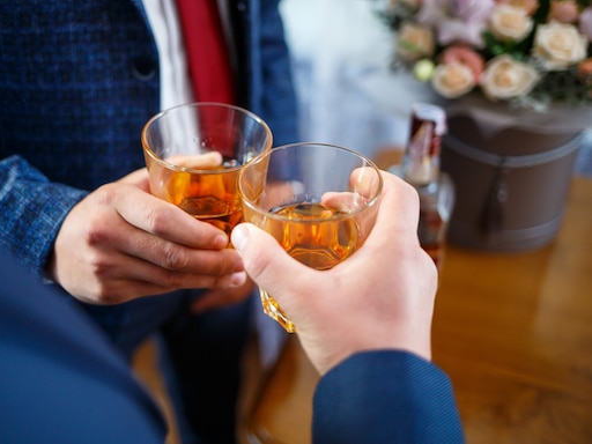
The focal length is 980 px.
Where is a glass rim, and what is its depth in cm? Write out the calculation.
Pixel: (332, 217)
Edges: (238, 182), (383, 182)
Size in the image = 383 - 238 = 145 px
True size ~ 8.6 cm
Depth = focal length * true size / size in the image = 980 * 8.6 / 145 = 58.1 cm
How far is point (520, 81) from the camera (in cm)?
84.0
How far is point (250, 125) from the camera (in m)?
0.702
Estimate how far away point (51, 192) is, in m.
0.718
